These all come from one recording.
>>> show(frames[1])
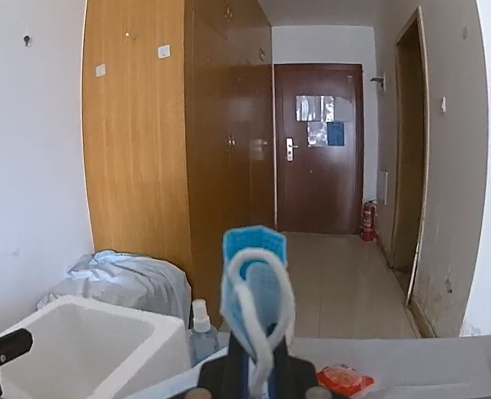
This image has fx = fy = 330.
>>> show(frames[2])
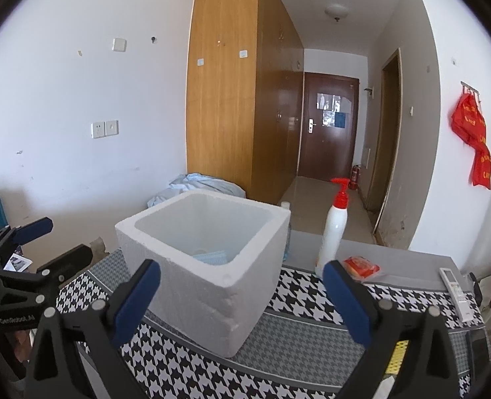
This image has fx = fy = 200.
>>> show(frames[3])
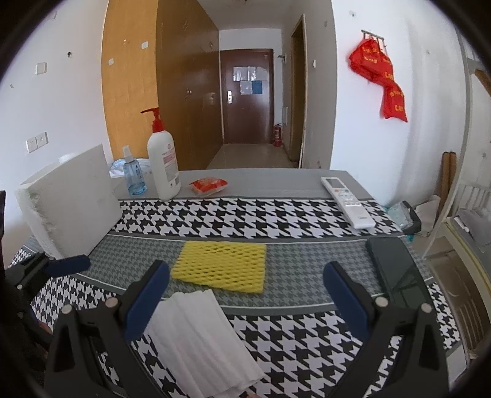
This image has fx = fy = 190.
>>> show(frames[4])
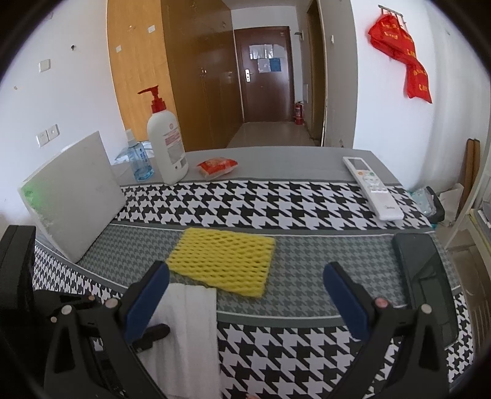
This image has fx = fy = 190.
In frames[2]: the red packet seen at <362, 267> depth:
1.2 ft
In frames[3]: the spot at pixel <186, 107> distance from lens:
5.5 ft
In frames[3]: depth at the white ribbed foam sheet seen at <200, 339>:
0.5 ft
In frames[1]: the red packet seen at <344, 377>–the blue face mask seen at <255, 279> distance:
1.2 ft
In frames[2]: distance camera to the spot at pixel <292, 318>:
0.9 ft
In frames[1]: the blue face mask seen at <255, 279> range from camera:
0.3 ft
